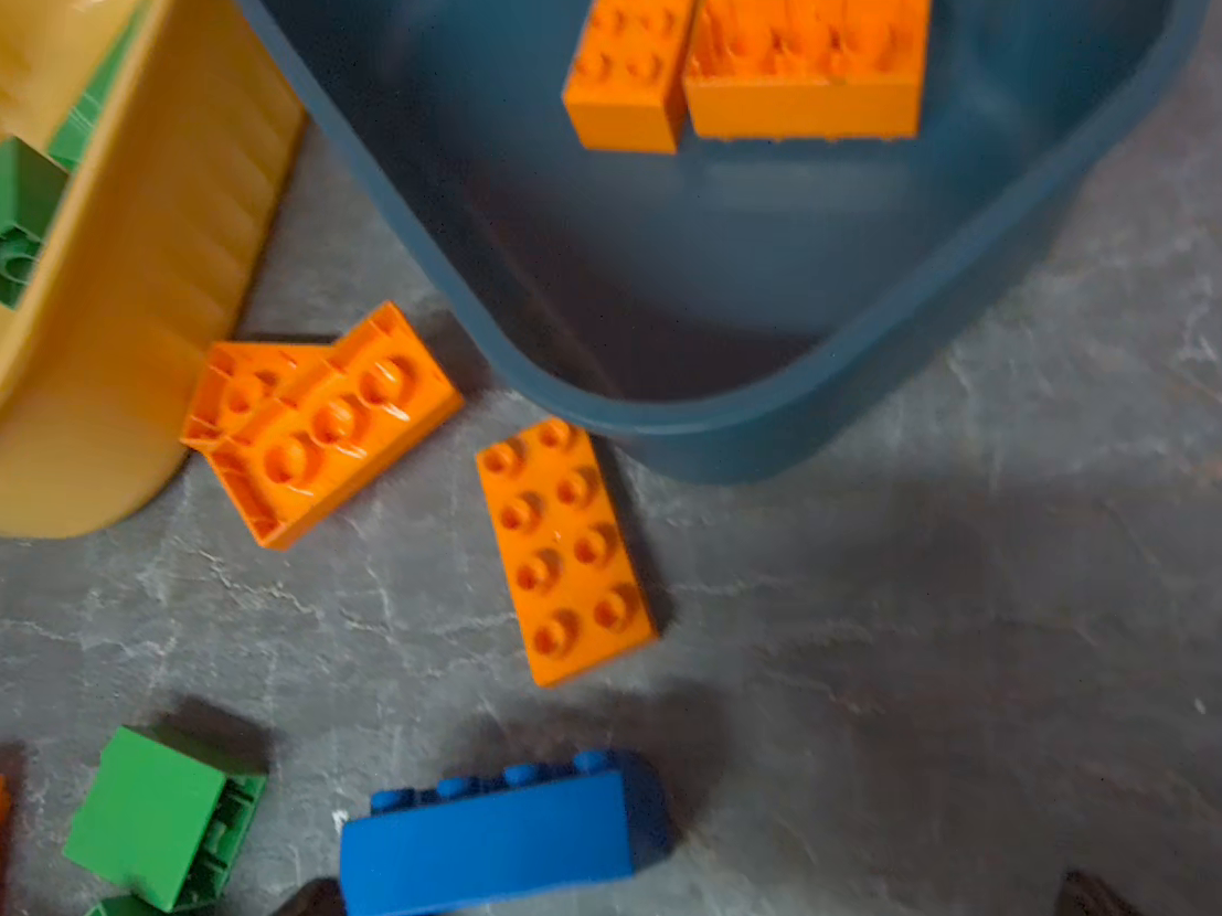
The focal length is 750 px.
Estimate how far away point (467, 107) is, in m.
0.250
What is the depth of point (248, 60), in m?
0.235
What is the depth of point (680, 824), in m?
0.176
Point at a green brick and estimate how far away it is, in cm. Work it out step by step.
Position in the image: (161, 820)
Edge pixels: (91, 787), (238, 851)
Apparent size = √((238 - 91)² + (851 - 787)²) = 160 px
Actual size ≈ 4.1 cm
Distance from the camera = focal length × actual size / apparent size = 750 × 4.1 / 160 = 19.2 cm
